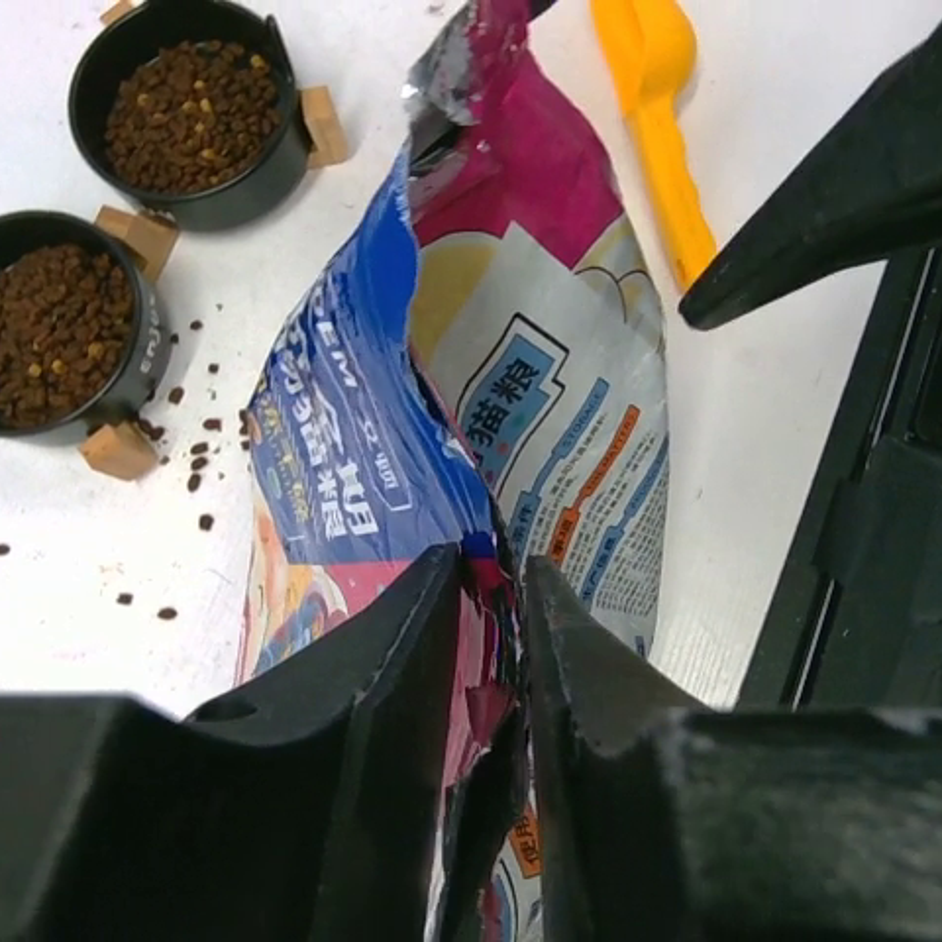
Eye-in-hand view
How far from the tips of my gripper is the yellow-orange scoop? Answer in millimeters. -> 384
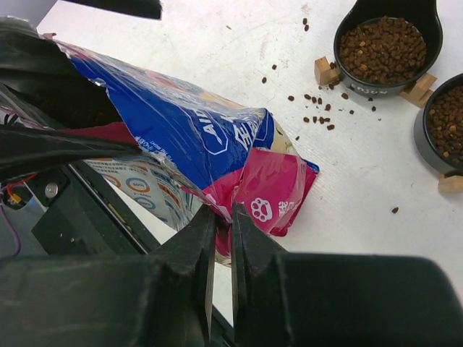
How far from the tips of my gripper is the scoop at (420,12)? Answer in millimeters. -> 387
